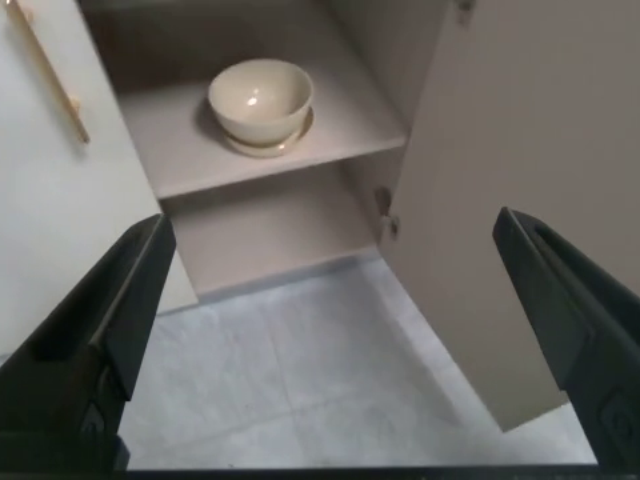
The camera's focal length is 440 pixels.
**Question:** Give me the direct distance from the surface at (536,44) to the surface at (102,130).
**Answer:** About 44.9 cm, straight-line.

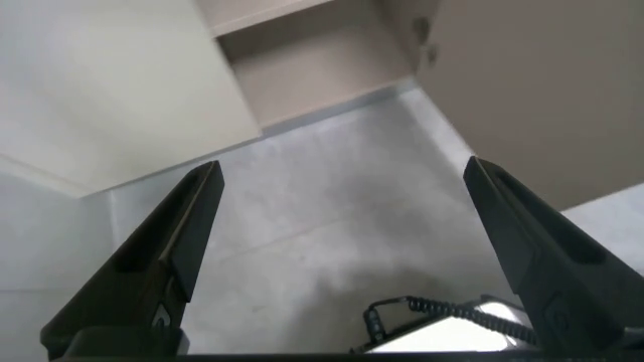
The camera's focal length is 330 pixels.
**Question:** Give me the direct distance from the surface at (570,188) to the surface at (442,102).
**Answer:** About 30.1 cm, straight-line.

